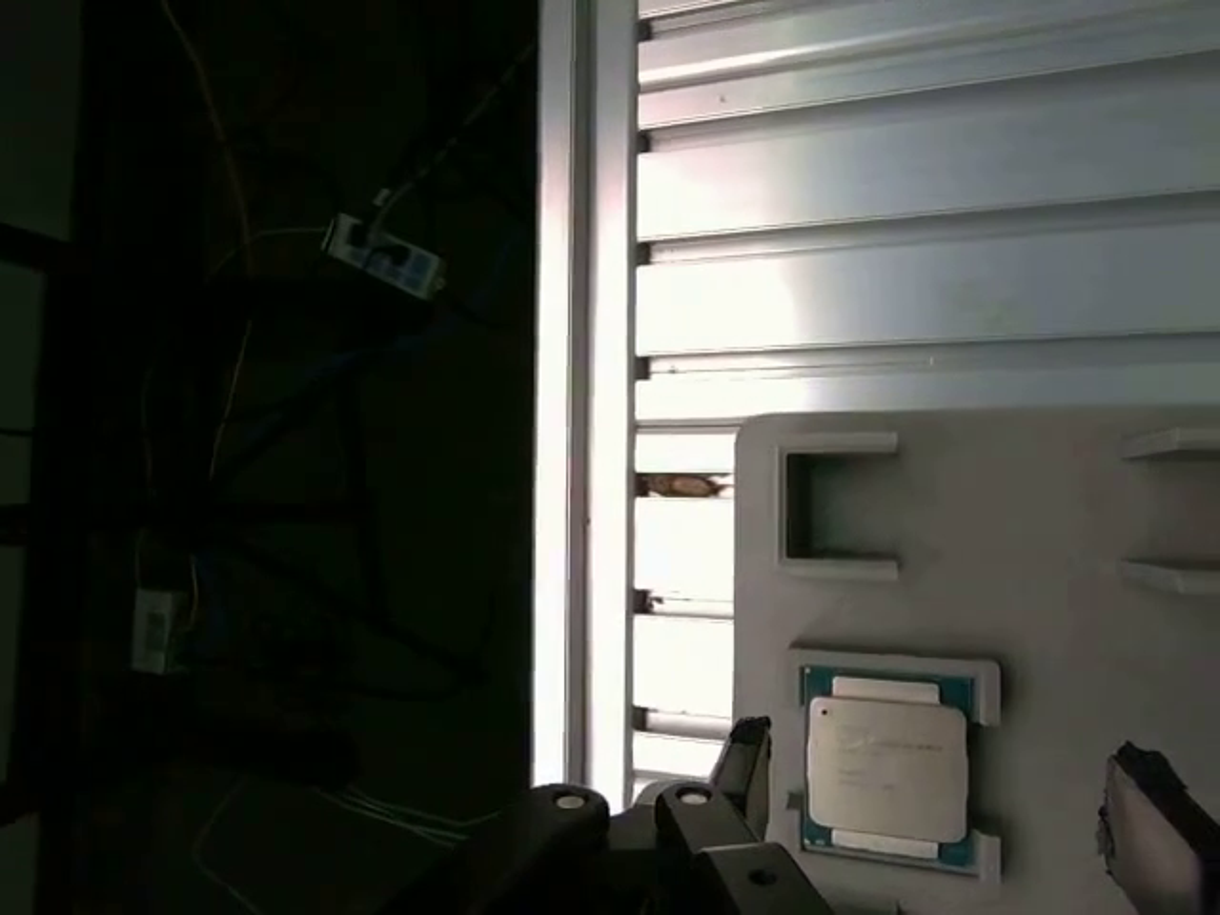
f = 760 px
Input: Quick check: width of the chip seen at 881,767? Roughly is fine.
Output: 4 centimeters.
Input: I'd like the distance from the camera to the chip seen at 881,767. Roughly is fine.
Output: 21 centimeters.
